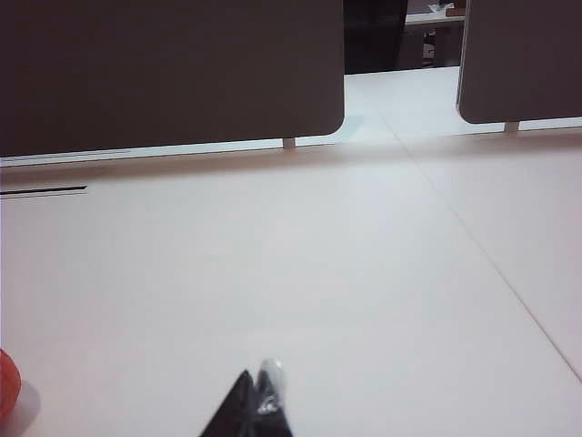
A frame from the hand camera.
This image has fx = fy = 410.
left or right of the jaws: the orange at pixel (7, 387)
left

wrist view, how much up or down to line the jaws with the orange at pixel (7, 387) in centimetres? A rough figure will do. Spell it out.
down: fifteen centimetres

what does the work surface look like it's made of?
It looks like smooth white laminate.

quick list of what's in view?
A white desk, dark divider panels, a rounded red-orange object at the left edge, and the blurry gripper tip at the bottom.

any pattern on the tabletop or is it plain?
plain, no pattern

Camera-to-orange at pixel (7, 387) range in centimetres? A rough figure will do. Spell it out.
twenty-six centimetres

